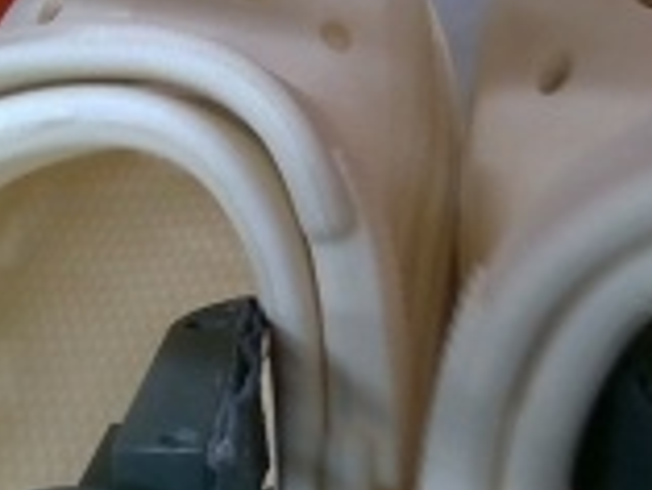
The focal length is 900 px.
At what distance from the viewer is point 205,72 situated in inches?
3.80

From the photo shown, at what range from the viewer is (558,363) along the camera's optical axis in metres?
0.081

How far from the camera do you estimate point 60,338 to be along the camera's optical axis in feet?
0.584

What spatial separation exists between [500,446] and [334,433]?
0.066 feet

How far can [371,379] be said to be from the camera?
3.73 inches

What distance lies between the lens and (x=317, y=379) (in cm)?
9.7

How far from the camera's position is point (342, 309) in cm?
9.7

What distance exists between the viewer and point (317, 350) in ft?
0.321

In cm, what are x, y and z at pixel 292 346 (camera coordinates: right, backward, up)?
(-0.4, -9.8, -1.1)

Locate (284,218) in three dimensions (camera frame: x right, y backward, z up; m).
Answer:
(-0.004, -0.098, 0.003)

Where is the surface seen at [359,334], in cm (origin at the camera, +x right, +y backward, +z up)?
(0.4, -9.6, -1.0)

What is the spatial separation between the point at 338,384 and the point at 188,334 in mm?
17

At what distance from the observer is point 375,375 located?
9.5 centimetres

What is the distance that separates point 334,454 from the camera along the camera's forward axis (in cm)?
9.4
